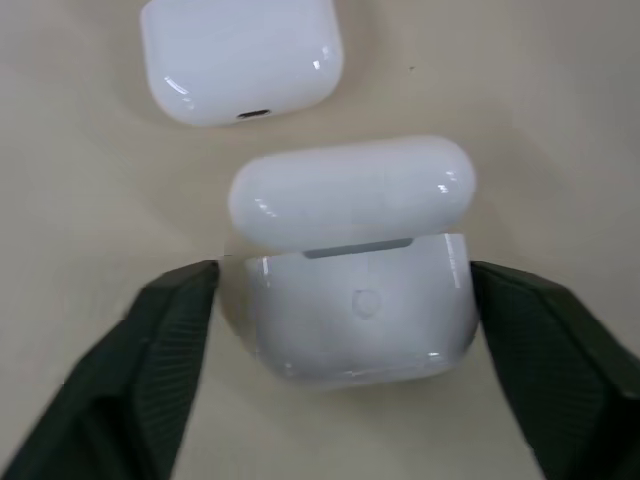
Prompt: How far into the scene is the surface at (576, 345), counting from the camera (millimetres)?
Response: 61mm

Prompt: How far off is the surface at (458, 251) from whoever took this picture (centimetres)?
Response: 8.7cm

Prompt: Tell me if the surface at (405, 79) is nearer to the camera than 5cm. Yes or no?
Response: no

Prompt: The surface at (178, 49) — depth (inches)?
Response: 3.7in

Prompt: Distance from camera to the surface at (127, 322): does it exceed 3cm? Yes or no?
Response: yes

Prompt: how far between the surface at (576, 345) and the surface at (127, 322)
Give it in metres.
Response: 0.073m

